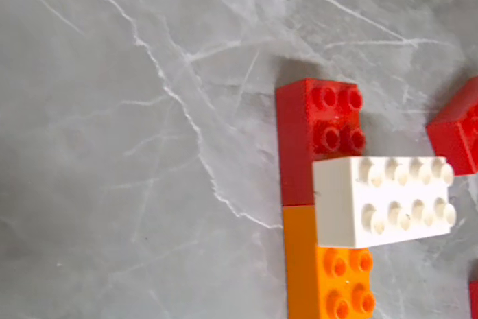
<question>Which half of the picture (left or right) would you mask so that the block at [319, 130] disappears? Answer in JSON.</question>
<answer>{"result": "right"}</answer>
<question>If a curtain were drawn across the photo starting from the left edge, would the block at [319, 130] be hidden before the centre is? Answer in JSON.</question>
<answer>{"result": "no"}</answer>
